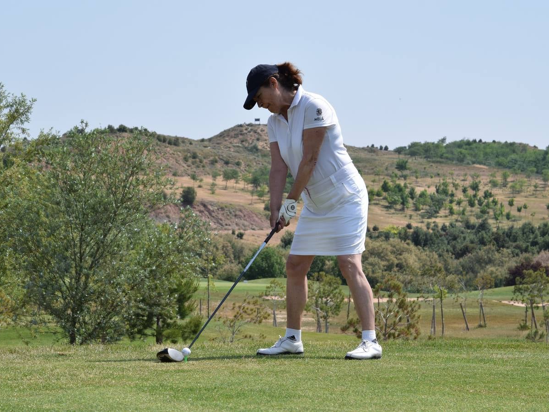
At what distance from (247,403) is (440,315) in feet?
169

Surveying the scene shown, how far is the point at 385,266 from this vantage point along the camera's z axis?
7528cm

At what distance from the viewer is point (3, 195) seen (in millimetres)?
21855

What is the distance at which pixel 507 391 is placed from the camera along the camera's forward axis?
446cm

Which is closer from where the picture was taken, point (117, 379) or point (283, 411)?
point (283, 411)

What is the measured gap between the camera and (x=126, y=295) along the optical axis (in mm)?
17663

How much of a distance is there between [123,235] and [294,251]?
11643 millimetres

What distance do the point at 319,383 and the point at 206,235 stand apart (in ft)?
49.9

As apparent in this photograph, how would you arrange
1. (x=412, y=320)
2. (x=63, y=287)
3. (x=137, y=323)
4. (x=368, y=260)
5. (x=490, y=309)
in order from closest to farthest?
(x=63, y=287), (x=137, y=323), (x=412, y=320), (x=490, y=309), (x=368, y=260)

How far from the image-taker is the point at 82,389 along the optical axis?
14.7 ft

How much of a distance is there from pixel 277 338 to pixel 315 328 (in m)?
23.4

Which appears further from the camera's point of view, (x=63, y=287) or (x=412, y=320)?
(x=412, y=320)

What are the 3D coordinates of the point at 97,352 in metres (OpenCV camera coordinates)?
(-1.65, 1.36, 6.78)

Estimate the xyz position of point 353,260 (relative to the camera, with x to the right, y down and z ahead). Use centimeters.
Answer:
(65, 45, 601)

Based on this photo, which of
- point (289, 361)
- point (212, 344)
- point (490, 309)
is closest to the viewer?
point (289, 361)

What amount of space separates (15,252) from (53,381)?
1300cm

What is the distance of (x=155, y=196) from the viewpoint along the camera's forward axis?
17649 mm

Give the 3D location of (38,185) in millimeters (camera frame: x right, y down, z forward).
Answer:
(-5555, -490, 17205)

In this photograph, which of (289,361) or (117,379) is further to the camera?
(289,361)

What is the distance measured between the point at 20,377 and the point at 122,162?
42.4 ft

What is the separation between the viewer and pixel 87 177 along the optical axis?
670 inches

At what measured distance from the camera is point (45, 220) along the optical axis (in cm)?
1650

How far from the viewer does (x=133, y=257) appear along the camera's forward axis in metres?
18.0
